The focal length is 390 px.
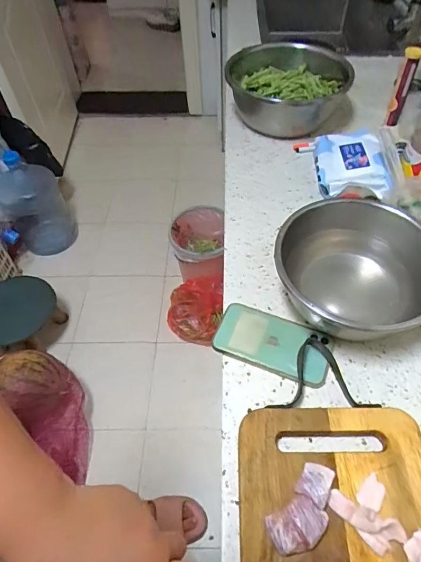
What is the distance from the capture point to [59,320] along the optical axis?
1.458m

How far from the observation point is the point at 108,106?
2.175 meters

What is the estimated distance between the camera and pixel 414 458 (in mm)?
413

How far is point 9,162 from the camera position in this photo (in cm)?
142.3

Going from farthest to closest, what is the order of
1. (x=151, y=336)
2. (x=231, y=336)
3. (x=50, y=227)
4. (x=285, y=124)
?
(x=50, y=227)
(x=151, y=336)
(x=285, y=124)
(x=231, y=336)

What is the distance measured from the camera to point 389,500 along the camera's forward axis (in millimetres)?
393

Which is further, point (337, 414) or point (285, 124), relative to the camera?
point (285, 124)

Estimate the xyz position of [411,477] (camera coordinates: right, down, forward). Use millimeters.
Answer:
(209, 204, 402)

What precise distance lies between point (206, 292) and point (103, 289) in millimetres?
434

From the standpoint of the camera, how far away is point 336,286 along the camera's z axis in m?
0.561

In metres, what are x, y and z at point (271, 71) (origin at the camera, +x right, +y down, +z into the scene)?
(0.134, -0.460, 0.851)

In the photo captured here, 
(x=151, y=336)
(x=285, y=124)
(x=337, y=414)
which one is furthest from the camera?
(x=151, y=336)

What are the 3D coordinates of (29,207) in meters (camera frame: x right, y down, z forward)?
(-0.652, -0.264, 1.446)

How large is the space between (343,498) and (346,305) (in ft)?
0.810

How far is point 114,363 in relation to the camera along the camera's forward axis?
142.0cm

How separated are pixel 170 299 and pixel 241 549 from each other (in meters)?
1.131

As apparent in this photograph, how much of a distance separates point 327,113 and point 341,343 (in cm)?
50.2

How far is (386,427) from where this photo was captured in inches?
17.04

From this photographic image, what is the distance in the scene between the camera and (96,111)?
222.2 centimetres

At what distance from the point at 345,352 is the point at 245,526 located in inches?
9.36

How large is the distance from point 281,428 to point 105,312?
3.704 feet

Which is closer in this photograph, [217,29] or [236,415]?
[236,415]

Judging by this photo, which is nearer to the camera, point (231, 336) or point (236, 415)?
point (236, 415)
